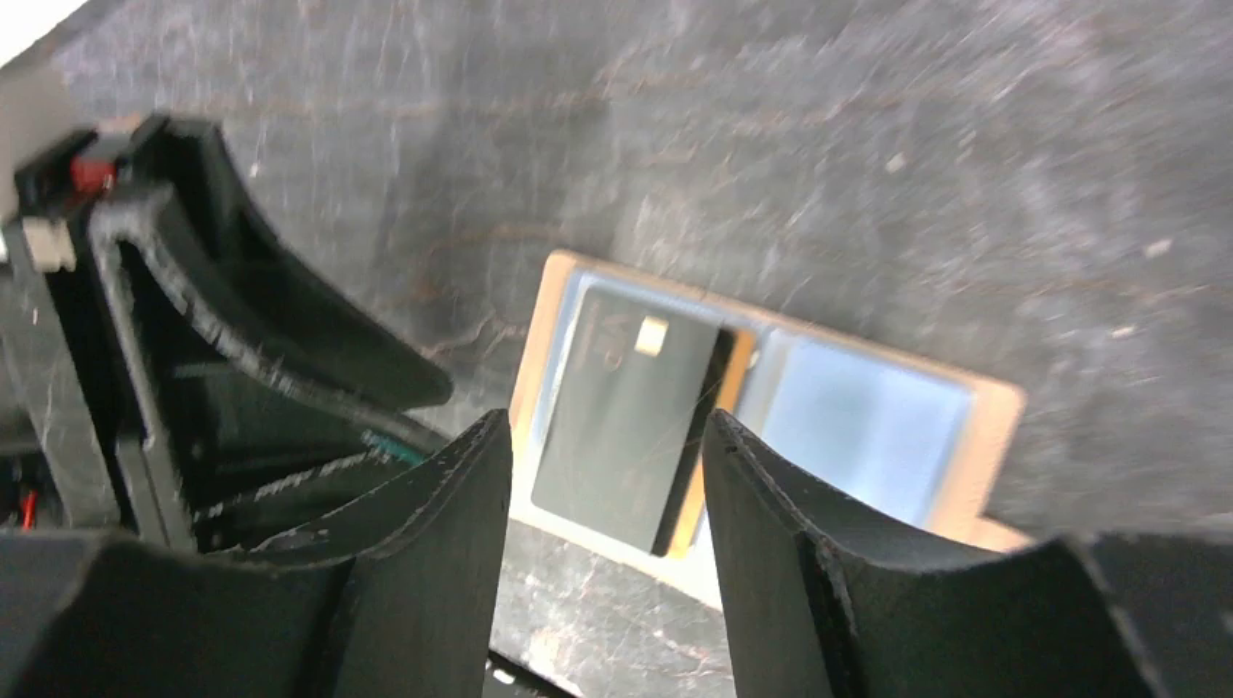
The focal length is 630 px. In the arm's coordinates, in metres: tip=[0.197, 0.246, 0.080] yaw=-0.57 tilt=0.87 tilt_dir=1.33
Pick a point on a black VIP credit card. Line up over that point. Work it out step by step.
Black VIP credit card: pixel (649, 356)
Going straight down, the gripper lands at: (679, 386)
Error right in the image ≈ -0.011 m
Error up in the image ≈ 0.010 m
Image right, in the arm's axes = (cos(yaw), sin(yaw)) = (cos(-0.57), sin(-0.57)) = (0.842, -0.540)
Image up, in the arm's axes = (-sin(yaw), cos(yaw)) = (0.540, 0.842)
Move = error right × image right + error up × image up = -0.011 × (0.842, -0.540) + 0.010 × (0.540, 0.842) = (-0.004, 0.014) m
New position = tip + move = (0.197, 0.246) + (-0.004, 0.014) = (0.193, 0.260) m
Length of the move = √((-0.004)² + 0.014²) = 0.015 m
Lined up before moving (within 0.02 m)? 0.015 < 0.02, so yes
